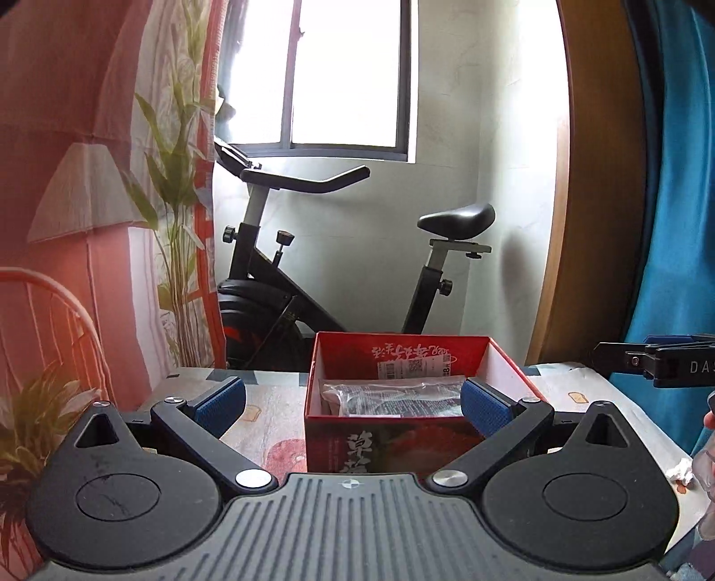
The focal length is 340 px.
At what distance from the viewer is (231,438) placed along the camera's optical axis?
46.0 centimetres

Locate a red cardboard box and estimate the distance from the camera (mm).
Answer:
(326, 429), 343 mm

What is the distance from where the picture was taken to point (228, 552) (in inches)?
1.48

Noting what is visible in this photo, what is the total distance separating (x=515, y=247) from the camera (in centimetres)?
95.0

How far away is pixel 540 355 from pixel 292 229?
3.158 feet

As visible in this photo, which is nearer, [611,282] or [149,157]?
[149,157]

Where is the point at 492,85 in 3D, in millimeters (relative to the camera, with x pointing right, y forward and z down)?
(530, 990, -820)

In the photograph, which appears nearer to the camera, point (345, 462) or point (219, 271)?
point (345, 462)

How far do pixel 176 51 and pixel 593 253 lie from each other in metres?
1.07

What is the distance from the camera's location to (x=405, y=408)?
45.7 cm

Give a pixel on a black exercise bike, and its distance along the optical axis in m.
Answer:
(293, 286), 1.027 m

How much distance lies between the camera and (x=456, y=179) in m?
1.22

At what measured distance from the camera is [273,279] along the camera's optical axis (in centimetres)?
101.6

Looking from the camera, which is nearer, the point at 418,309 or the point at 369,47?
the point at 418,309

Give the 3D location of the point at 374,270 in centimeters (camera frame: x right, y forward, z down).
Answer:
(8.4, 131.2, -12.1)

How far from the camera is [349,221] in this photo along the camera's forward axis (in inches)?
49.27

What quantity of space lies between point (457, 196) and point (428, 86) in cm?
47.1

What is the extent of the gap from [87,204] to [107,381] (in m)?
0.26

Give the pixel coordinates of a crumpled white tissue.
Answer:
(682,474)

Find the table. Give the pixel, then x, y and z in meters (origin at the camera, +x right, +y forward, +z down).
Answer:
(268, 402), at (-0.148, 0.561, 0.179)

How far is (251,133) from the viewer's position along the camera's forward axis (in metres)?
1.28
